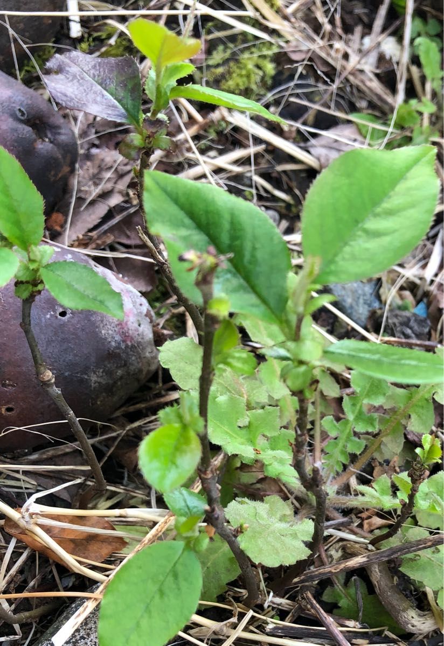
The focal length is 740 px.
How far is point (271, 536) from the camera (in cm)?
26.5
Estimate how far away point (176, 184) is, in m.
0.191
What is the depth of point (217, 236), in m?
0.194
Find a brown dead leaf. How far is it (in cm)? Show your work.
Pixel: (72, 538)
Edge pixels: (5, 530), (125, 543)
Apparent size = sqrt((125 - 5)^2 + (543 - 530)^2) = 121 px
Physical size ≈ 4.8 cm
Distance from the camera = focal length * physical size / apparent size = 740 * 4.8 / 121 = 29.4 cm
